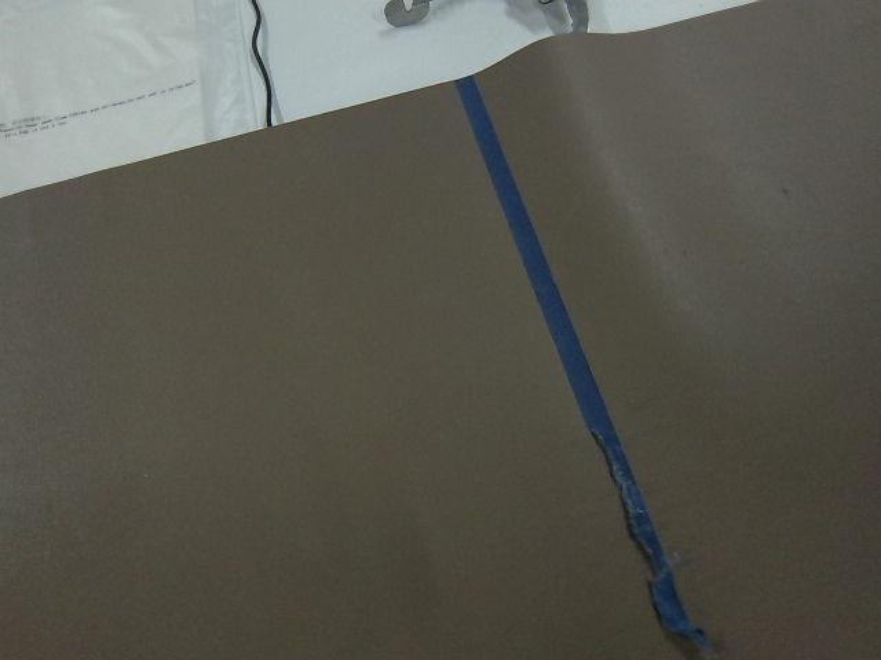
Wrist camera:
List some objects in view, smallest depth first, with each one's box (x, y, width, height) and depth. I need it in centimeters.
- blue tape strip: [457, 77, 253, 569]; 22.8 cm
- clear plastic bag: [0, 0, 259, 195]; 49.1 cm

